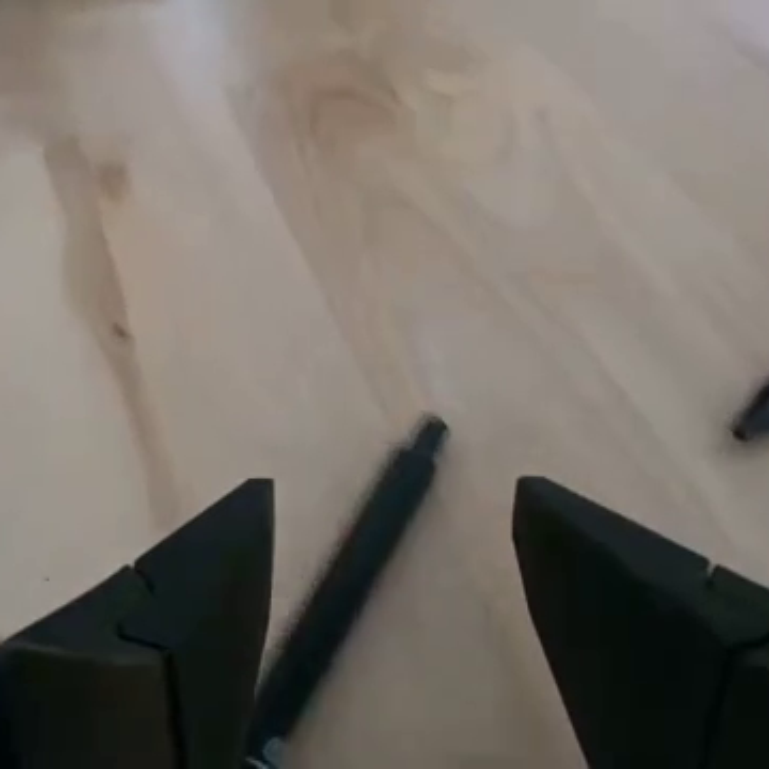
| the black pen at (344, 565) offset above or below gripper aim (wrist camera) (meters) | 0.019 down |
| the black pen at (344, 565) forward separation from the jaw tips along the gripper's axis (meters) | 0.012 |
